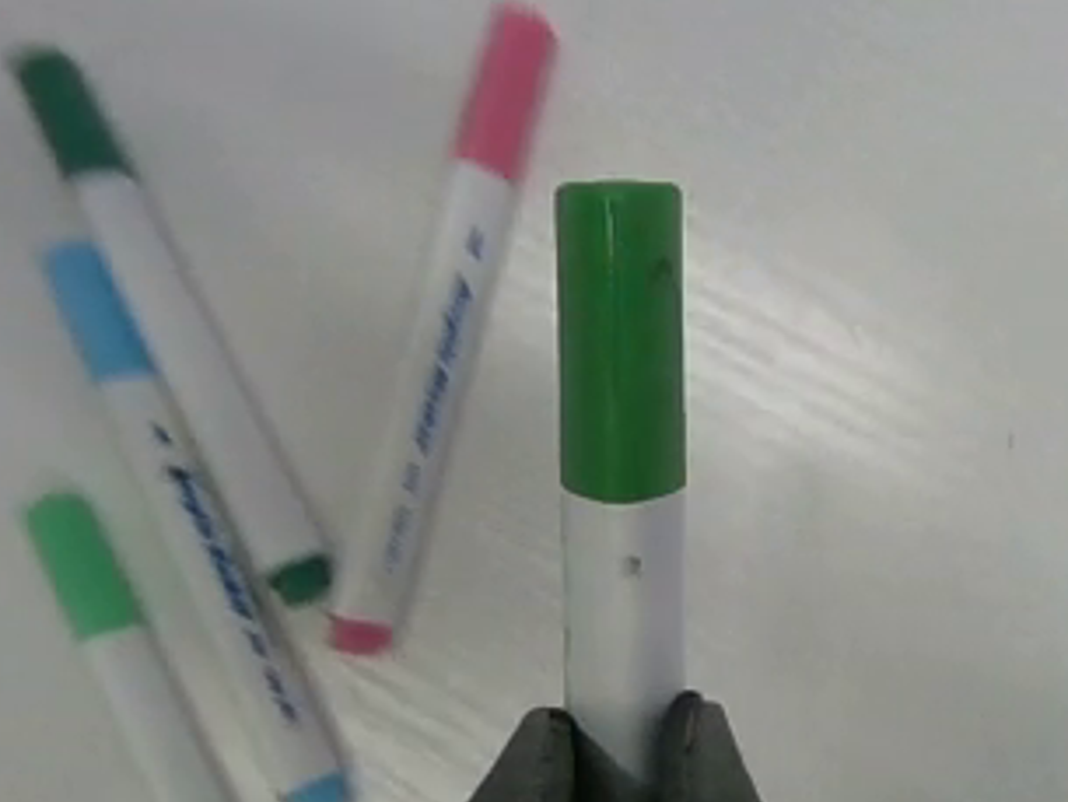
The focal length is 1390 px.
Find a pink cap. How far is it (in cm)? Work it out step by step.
Position in the image: (519, 40)
Edges: (486, 166), (529, 8)
Size in pixels = √((529 - 486)² + (166 - 8)²) = 164 px
True size ≈ 3.1 cm
Depth = focal length · true size / size in pixels = 1390 · 3.1 / 164 = 26.3 cm
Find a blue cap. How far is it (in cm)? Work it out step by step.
Position in the image: (92, 306)
Edges: (60, 243), (126, 375)
Size in pixels = √((126 - 60)² + (375 - 243)²) = 148 px
True size ≈ 3.0 cm
Depth = focal length · true size / size in pixels = 1390 · 3.0 / 148 = 28.2 cm
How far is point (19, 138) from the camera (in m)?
0.277
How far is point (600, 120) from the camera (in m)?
0.256
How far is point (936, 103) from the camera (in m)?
0.245
